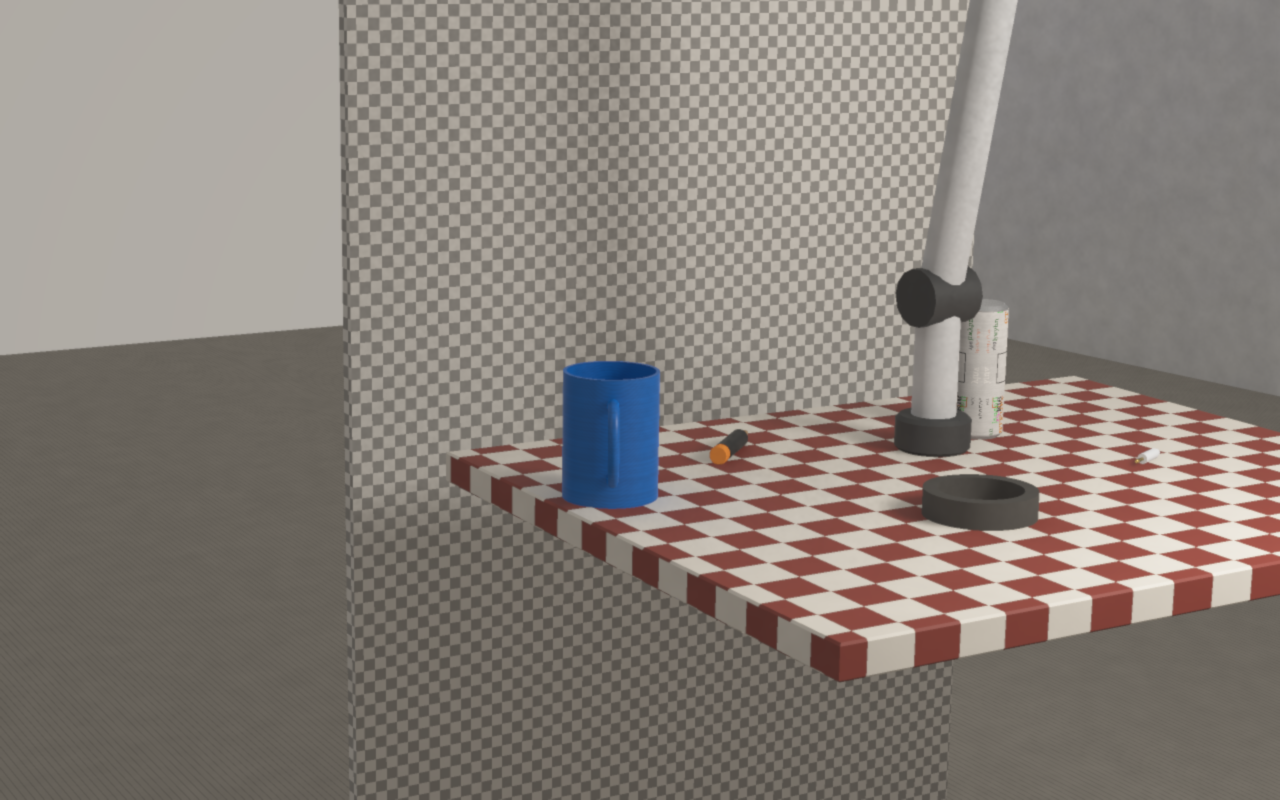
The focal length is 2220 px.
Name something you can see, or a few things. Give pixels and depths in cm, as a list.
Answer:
- mug (610, 434): 187.5 cm

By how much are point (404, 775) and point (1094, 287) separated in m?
4.266

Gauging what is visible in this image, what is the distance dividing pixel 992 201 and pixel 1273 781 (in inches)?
138.64

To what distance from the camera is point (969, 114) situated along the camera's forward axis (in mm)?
2040

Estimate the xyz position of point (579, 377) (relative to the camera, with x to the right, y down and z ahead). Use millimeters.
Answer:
(-52, -19, 1911)

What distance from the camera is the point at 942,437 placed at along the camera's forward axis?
2118mm

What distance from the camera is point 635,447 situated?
6.297 ft

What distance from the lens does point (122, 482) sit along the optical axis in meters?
4.803

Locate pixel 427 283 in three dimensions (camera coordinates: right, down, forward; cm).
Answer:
(-22.0, -12.1, 229.6)

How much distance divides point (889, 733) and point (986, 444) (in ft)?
2.210

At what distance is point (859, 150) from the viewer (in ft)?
8.352

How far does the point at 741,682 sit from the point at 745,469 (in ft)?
1.980

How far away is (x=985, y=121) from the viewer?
204.3 cm

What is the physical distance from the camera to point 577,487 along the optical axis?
1.932 meters

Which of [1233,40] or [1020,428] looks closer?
[1020,428]

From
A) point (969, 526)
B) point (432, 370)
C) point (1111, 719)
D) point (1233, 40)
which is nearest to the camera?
point (969, 526)

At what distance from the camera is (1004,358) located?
2.191m

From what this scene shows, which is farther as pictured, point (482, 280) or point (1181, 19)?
point (1181, 19)
